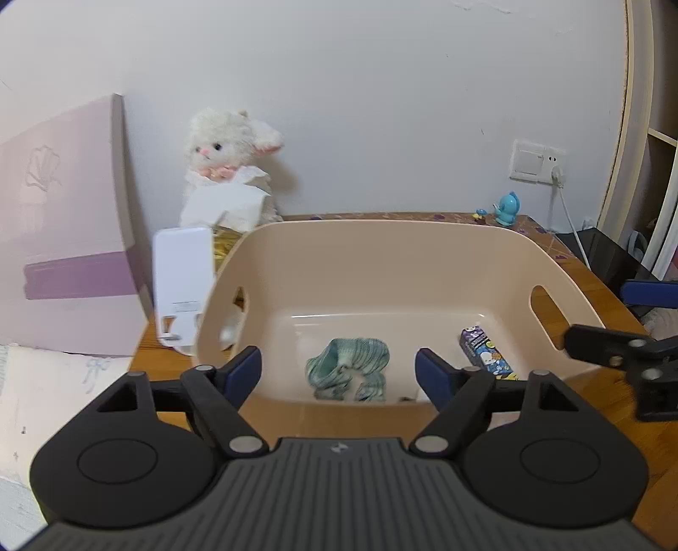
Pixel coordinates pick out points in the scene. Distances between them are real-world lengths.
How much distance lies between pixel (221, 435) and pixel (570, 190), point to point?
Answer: 90.4 centimeters.
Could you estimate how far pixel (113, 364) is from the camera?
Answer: 57.8 centimeters.
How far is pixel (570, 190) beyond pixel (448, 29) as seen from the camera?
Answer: 22.1 centimeters.
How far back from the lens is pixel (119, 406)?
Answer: 7.3 centimeters.
